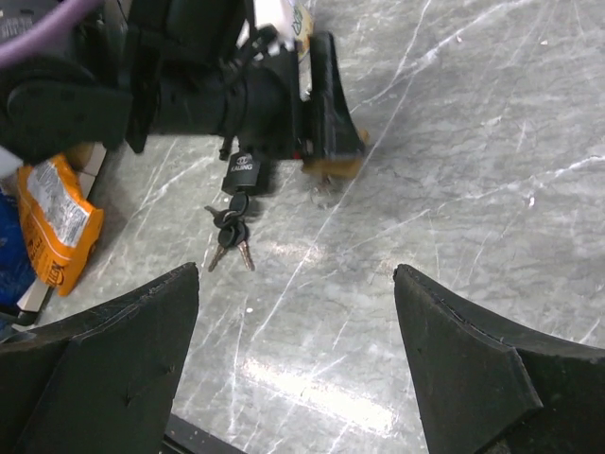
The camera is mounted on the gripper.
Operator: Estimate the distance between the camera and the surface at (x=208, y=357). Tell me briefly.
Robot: About 41.6 cm from the camera.
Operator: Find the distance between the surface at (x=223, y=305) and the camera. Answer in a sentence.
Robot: Its depth is about 42.5 cm.
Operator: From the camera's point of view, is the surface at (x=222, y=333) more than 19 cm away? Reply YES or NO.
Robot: YES.
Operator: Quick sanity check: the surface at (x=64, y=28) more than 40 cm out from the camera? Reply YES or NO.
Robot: NO.
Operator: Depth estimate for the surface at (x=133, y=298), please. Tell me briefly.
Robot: Roughly 10.3 cm from the viewpoint.
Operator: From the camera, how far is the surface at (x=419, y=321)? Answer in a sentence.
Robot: That's 11.5 cm.
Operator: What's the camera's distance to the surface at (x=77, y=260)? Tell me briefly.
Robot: Estimated at 53.6 cm.
